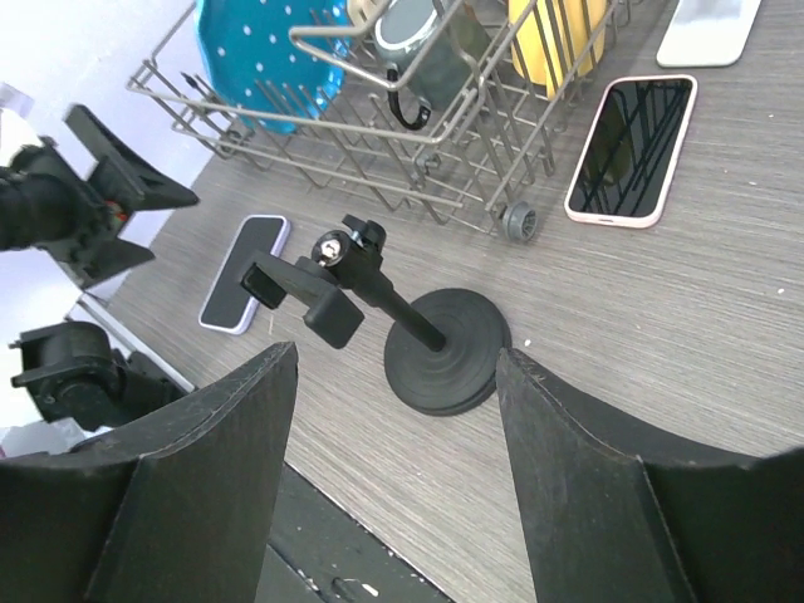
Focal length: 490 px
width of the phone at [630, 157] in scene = 77 mm.
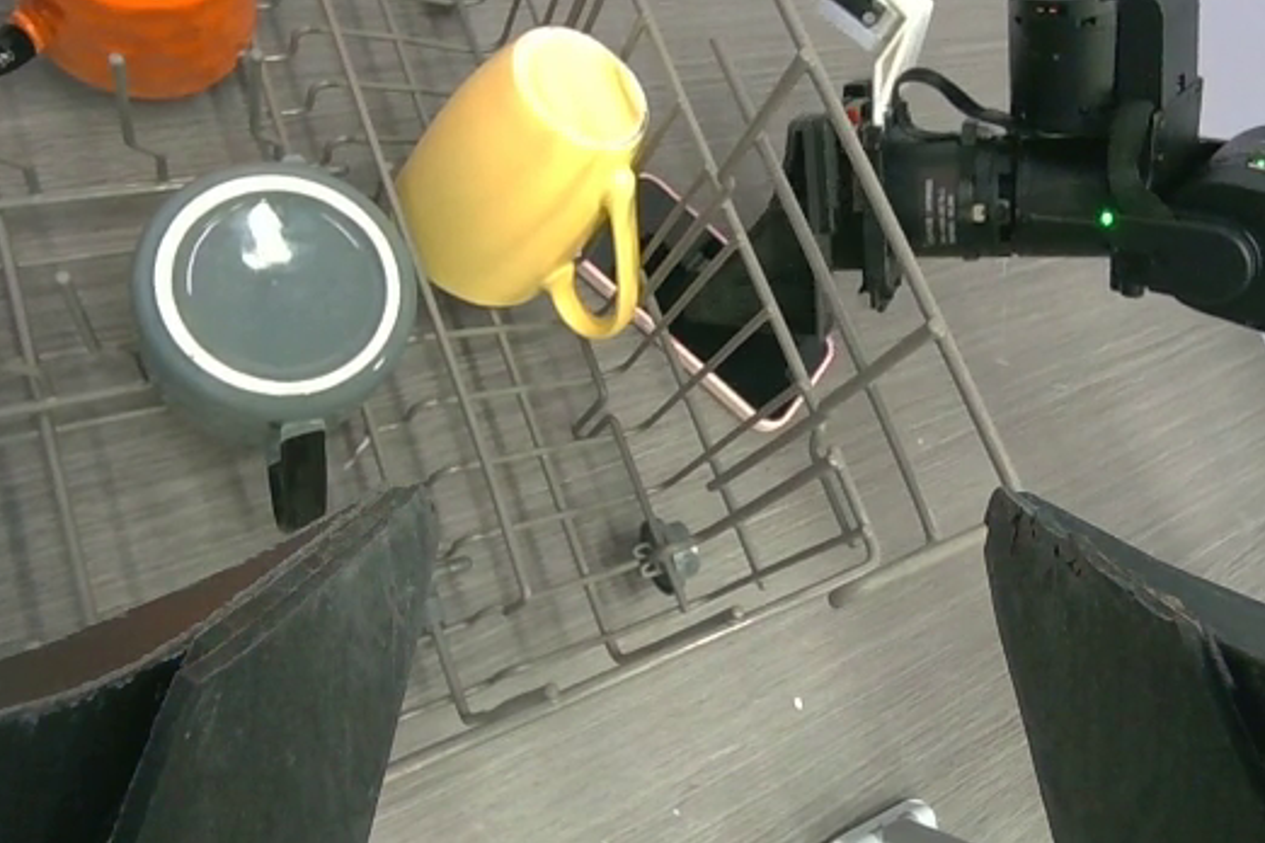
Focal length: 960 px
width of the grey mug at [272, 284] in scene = 89 mm.
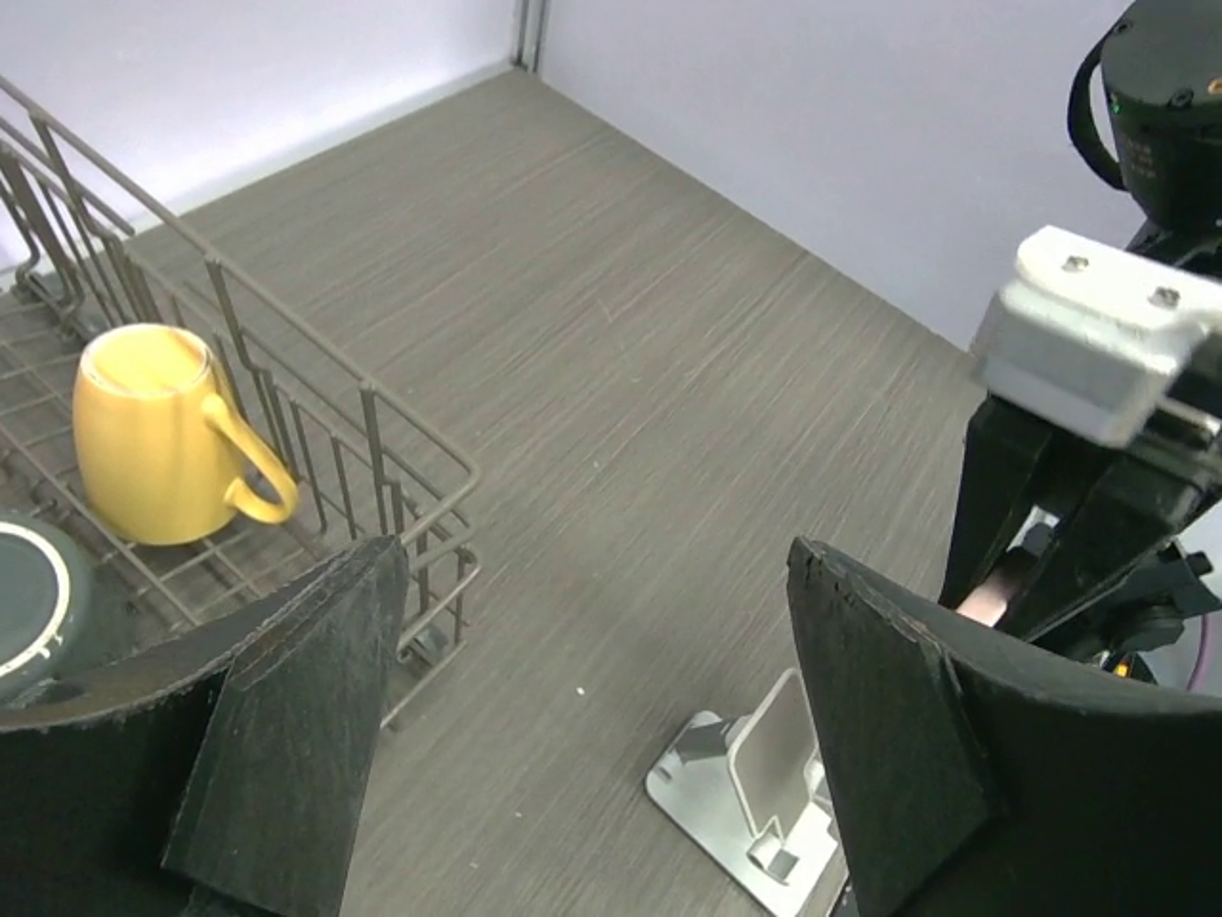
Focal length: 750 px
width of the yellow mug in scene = 81 mm.
